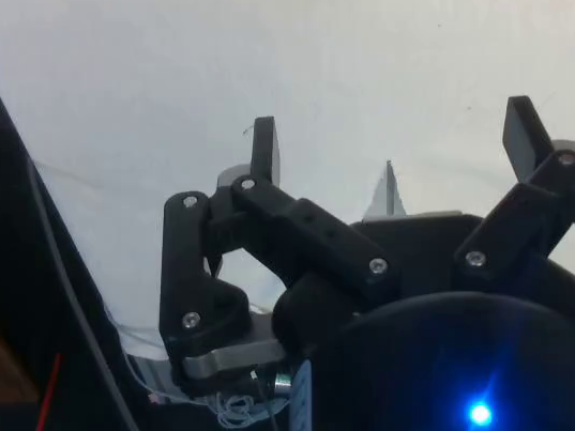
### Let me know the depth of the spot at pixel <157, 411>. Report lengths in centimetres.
112.9 cm

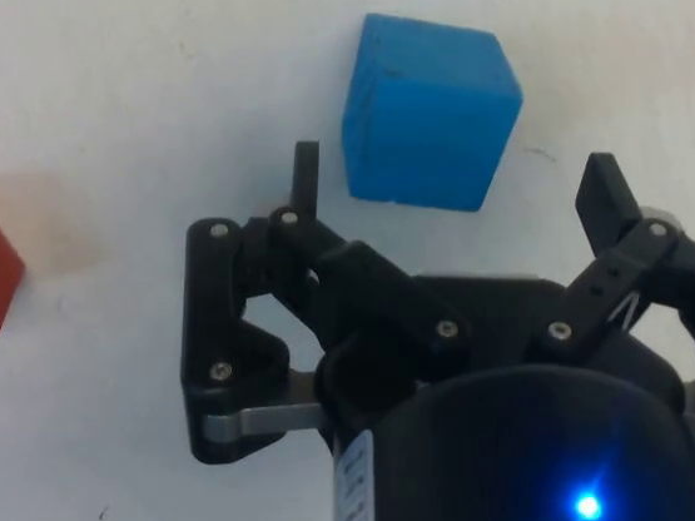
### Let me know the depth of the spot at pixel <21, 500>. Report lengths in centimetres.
45.4 cm

